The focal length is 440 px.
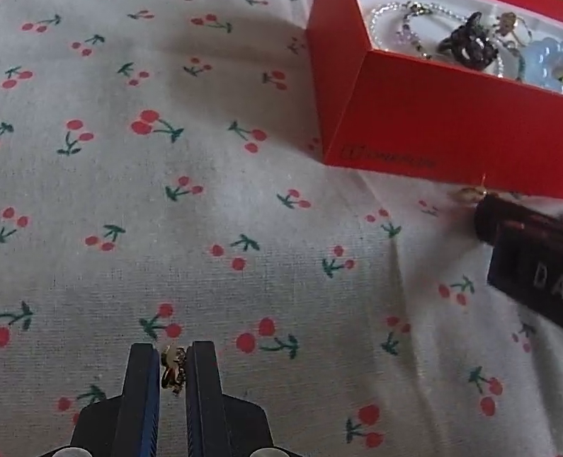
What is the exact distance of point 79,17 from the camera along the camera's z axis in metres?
0.220

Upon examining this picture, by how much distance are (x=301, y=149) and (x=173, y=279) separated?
7.8cm

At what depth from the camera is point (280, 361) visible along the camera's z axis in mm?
156

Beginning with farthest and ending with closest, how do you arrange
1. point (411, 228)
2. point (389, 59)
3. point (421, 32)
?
1. point (421, 32)
2. point (411, 228)
3. point (389, 59)

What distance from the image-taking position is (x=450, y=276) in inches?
7.41

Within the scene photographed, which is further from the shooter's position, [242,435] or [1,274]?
[1,274]

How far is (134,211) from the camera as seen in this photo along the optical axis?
168mm

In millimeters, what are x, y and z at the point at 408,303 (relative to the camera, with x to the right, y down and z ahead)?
(45, 26, 177)

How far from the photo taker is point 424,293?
7.12 inches

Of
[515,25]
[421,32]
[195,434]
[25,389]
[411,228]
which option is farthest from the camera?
[515,25]

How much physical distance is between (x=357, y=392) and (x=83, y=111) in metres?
0.142

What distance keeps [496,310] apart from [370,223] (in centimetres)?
6.0

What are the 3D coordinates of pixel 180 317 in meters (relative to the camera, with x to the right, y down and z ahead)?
(-0.030, 0.027, 0.154)

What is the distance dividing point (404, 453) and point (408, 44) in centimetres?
15.8

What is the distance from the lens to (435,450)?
149 millimetres

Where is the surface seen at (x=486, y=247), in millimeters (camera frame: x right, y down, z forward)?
(84, 8, 201)

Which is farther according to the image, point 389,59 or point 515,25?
point 515,25

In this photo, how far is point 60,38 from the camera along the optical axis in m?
0.209

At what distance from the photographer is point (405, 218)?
0.644 ft

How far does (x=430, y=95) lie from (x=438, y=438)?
116mm

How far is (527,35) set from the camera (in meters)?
0.240

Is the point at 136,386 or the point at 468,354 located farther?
the point at 468,354

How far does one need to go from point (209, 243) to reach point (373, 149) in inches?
3.05
